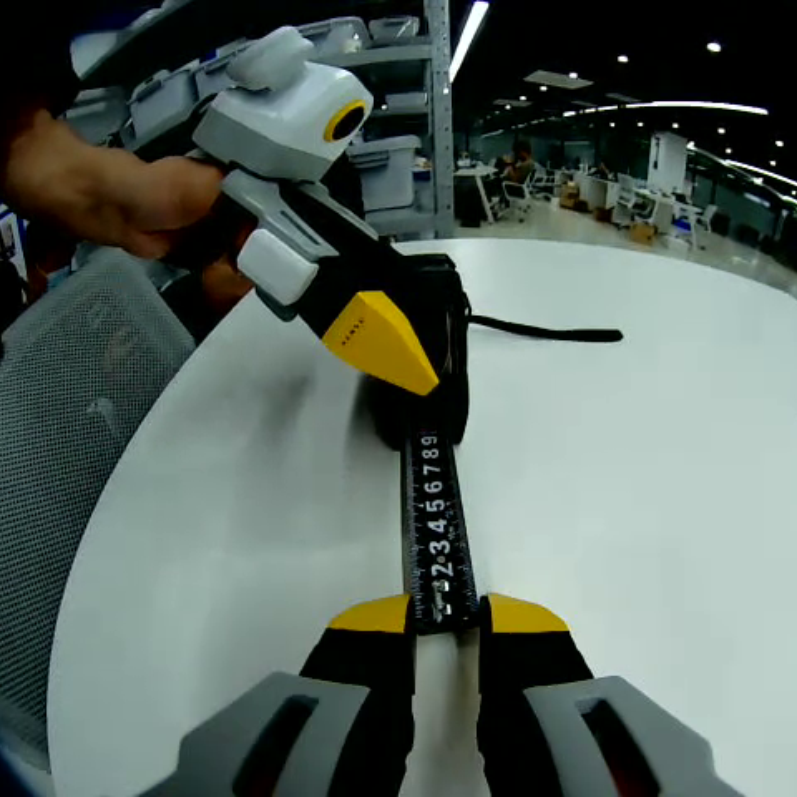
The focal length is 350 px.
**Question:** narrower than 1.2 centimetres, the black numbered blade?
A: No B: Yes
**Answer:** A

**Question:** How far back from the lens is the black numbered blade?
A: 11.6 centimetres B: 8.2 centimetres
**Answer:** A

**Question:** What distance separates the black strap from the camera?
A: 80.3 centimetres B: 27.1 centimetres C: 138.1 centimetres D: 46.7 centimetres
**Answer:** B

